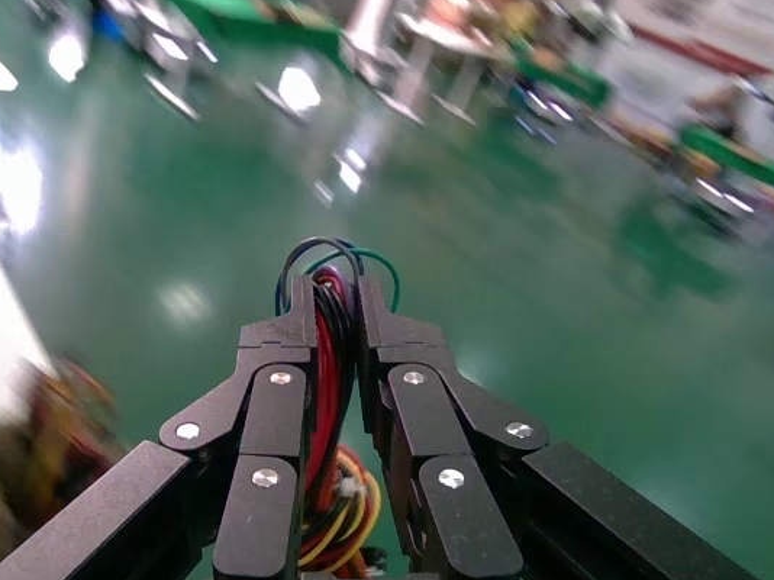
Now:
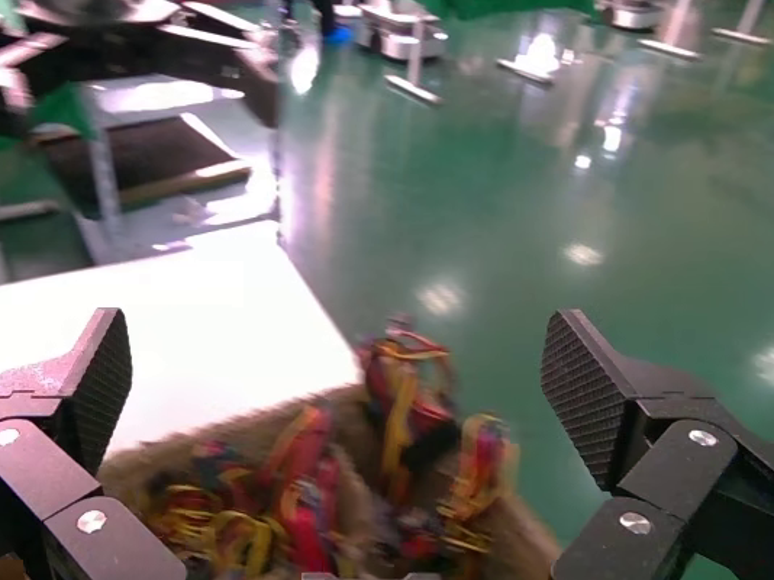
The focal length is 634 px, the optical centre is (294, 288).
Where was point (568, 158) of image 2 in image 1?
[312, 190]
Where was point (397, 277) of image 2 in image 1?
[132, 282]
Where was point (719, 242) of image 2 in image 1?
[415, 284]
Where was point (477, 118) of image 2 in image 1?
[234, 140]
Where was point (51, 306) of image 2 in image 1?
out of view
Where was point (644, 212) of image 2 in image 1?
[362, 250]
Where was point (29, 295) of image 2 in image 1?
out of view
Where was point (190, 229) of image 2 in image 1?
out of view
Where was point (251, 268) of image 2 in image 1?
out of view
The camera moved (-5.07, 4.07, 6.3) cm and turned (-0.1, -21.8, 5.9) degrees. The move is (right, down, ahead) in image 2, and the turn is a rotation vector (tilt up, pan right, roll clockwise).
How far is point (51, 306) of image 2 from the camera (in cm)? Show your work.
Match in image 1: out of view, so can't triangulate
Depth ≈ 102.3 cm
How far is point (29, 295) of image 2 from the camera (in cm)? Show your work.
Match in image 1: out of view, so can't triangulate
Depth ≈ 104.7 cm
